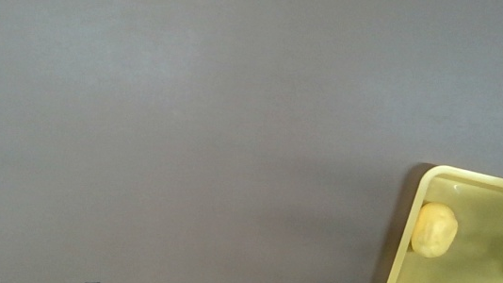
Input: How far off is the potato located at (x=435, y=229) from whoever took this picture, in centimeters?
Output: 58.8 cm
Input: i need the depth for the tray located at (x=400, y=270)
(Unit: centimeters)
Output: 64.2 cm
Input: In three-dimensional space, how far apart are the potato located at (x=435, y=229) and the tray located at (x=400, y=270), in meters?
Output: 0.102 m
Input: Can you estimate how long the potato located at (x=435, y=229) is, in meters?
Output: 0.091 m
